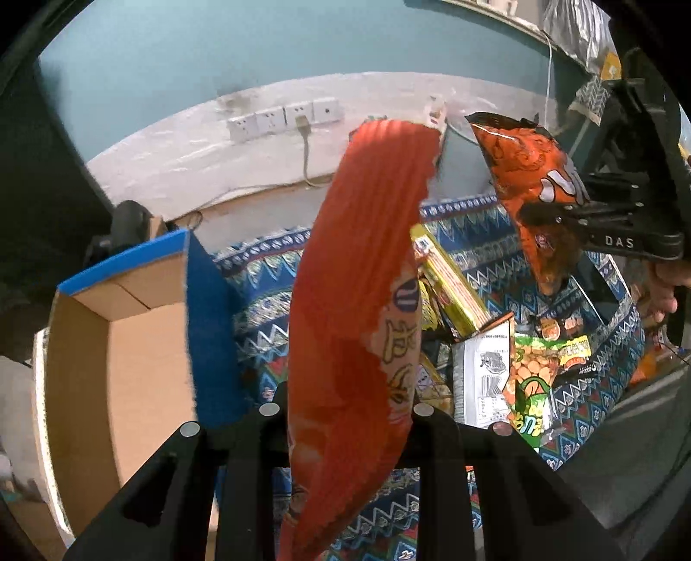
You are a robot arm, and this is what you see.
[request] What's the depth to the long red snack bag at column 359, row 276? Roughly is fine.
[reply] From the lens, the long red snack bag at column 359, row 276 is about 2 inches away.
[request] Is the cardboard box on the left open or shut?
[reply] The cardboard box is open.
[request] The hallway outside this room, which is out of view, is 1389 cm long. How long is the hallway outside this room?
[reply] 1389 cm
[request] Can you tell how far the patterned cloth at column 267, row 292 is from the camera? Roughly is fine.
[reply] By my estimate, the patterned cloth at column 267, row 292 is 11 inches from the camera.
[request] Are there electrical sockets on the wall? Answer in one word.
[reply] Yes
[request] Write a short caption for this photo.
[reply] Grippers hold snack bags over a table with a patterned cloth, beside a cardboard box.
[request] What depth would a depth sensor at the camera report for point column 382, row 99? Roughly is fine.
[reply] Seen from the camera, point column 382, row 99 lies at a depth of 27 inches.
